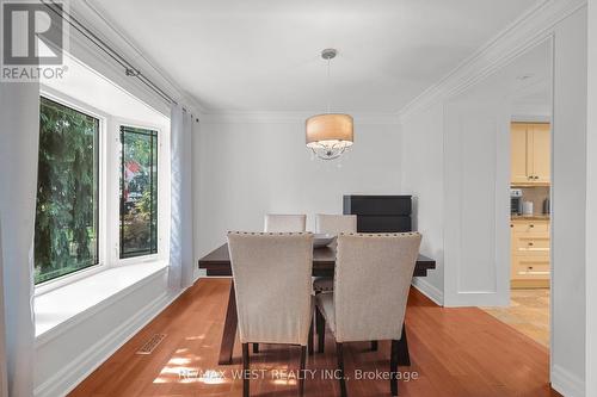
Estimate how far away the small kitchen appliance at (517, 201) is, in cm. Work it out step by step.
Edges: (516, 188), (516, 215)
True span ≈ 39.2 cm
Apparent span = 215 - 188 = 27 px
Focal length ≈ 310 px
Distance from the camera = focal length · true span / apparent span = 310 · 39.2 / 27 = 450.1 cm
